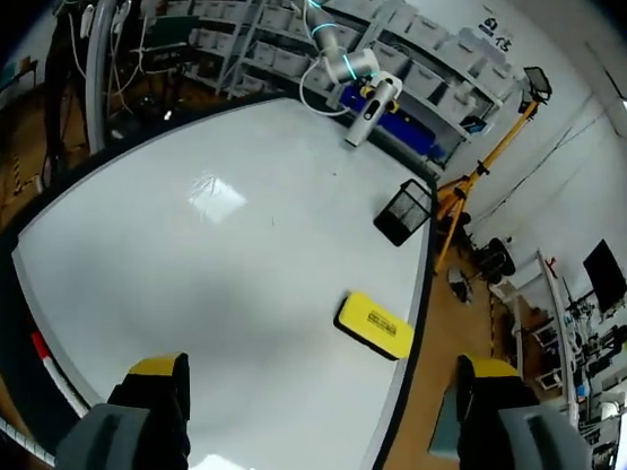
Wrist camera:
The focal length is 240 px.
depth reading for pixel (314,324) = 10.8 in
3D distance between pixel (314,324) and pixel (249,289) = 3.5 in
Distance (pixel (301,273), pixel (471,124)) = 76.6 in
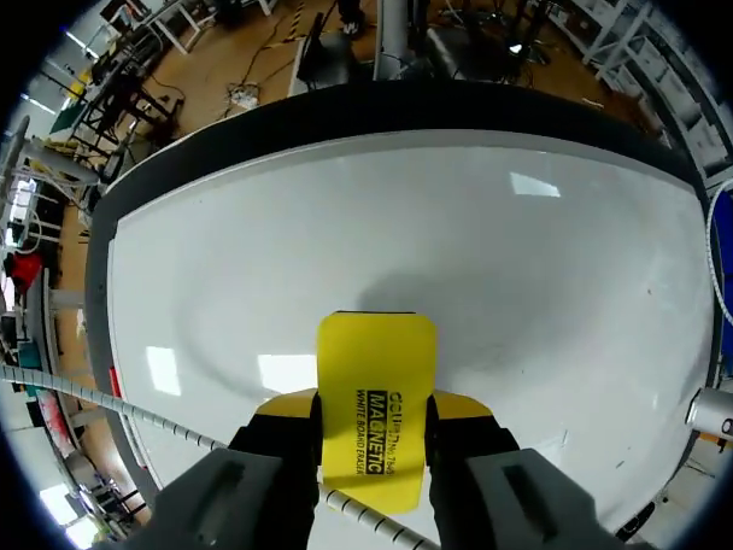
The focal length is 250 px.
depth reading for pixel (566,408) = 4.9 in
3D distance between pixel (566,408) and pixel (241,402) = 9.5 in
Distance (pixel (569,398), pixel (363,376)) = 6.5 in
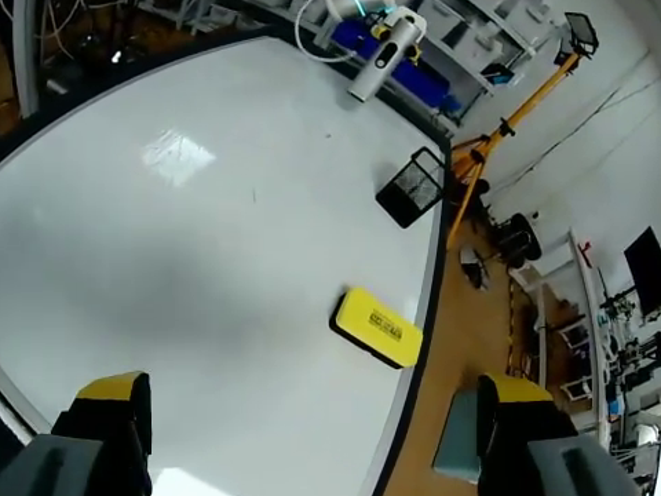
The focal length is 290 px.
depth reading for pixel (533,295) = 90.0 in
3D distance between pixel (519,197) and pixel (533,295) = 37.3 in
Distance (pixel (75,262), pixel (210,470)) = 8.9 in
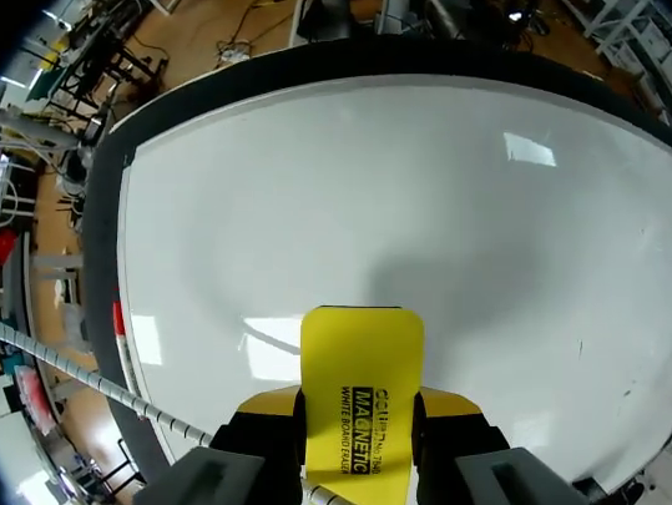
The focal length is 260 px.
depth reading for pixel (494,130) = 6.6 in
3D distance between pixel (390,262) and pixel (263,141) = 5.5 in
Distance (pixel (476,111), pixel (150,329)) = 13.9 in
